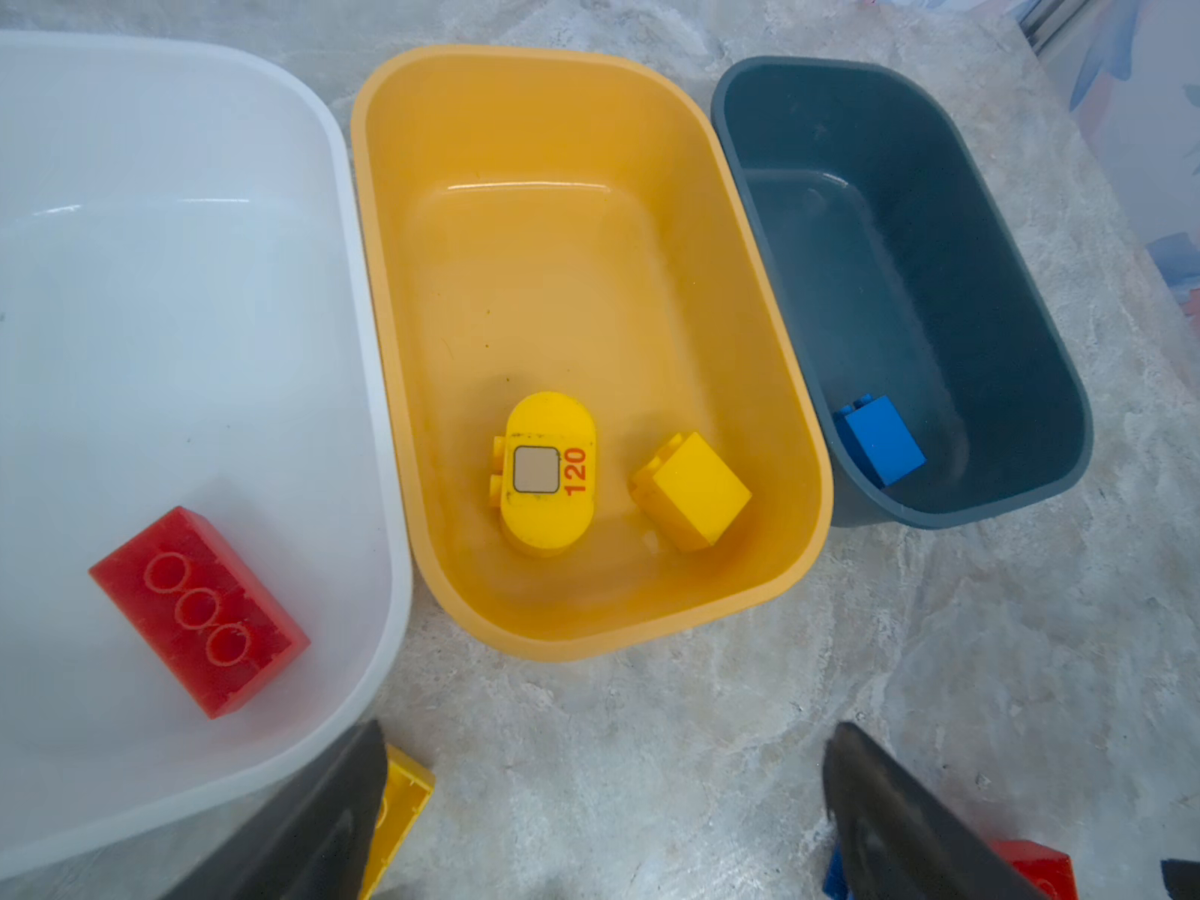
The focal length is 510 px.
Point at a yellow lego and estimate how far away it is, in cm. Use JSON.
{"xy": [687, 489], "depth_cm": 22.4}
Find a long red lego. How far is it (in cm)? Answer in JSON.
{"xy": [192, 598], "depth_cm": 17.8}
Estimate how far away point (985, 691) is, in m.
0.272
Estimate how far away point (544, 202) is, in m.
0.284
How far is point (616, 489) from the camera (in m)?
0.249
